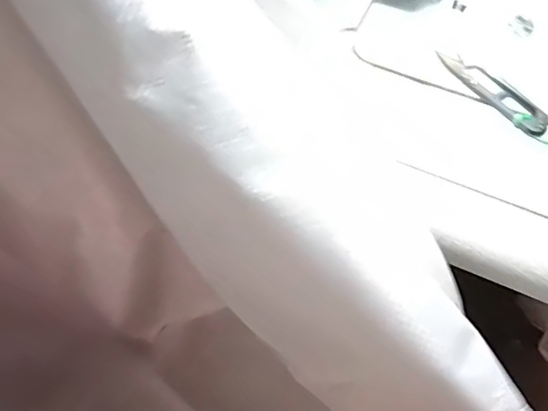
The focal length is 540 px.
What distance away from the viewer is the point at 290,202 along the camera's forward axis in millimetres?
207

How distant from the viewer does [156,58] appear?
8.33 inches

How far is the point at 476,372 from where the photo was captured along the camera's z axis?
0.21m

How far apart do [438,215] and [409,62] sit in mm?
119

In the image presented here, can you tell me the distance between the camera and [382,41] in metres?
0.40

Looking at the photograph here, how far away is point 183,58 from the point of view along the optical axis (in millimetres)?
207

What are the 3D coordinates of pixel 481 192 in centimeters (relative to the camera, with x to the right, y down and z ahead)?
(13.6, -0.9, 33.4)

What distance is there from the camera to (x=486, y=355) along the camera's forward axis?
8.48 inches

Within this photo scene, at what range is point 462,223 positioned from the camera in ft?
1.10

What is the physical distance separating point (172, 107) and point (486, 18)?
0.915 ft

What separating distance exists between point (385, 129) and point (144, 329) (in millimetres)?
217

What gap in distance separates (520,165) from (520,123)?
0.03 metres

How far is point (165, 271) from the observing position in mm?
387

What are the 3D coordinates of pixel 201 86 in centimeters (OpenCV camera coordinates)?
(-2.4, -4.3, 20.7)

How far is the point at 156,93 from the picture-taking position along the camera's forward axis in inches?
8.46

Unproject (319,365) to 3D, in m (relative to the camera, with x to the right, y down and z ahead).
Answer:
(0.023, 0.077, 0.258)
